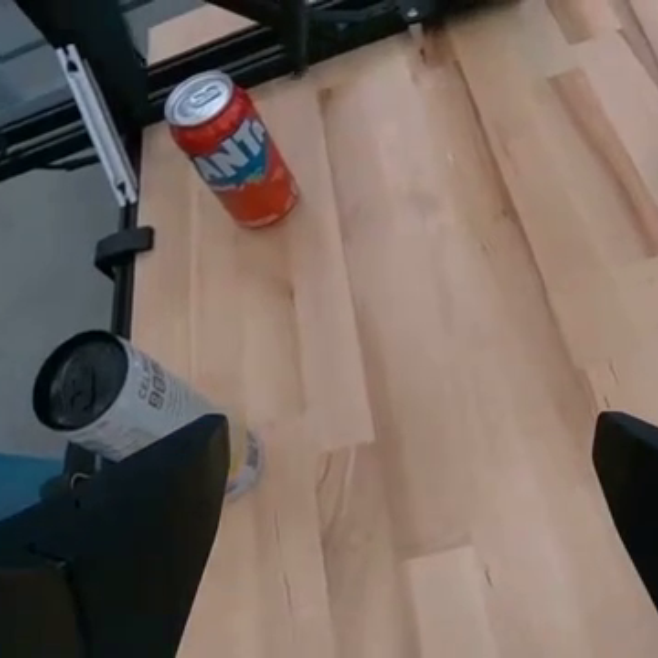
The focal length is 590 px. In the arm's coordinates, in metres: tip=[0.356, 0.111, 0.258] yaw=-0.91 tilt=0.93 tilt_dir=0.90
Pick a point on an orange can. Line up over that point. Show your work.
Orange can: at (231, 150)
Spot straight below the gripper: (527, 599)
Gap right in the image: about -0.167 m
Gap up in the image: about 0.298 m
Image right, in the arm's axes = (cos(yaw), sin(yaw)) = (cos(-0.91), sin(-0.91)) = (0.614, -0.790)
Image up, in the arm's axes = (-sin(yaw), cos(yaw)) = (0.790, 0.614)
Move = gap right * image right + gap up * image up = -0.167 * (0.614, -0.790) + 0.298 * (0.790, 0.614) = (0.133, 0.315) m
Target = tip + move = (0.356, 0.111) + (0.133, 0.315) = (0.489, 0.426) m
Length of the move = sqrt(0.133^2 + 0.315^2) = 0.342 m
Lined up to begin with (within 0.02 m)? 0.342 >= 0.02, so no
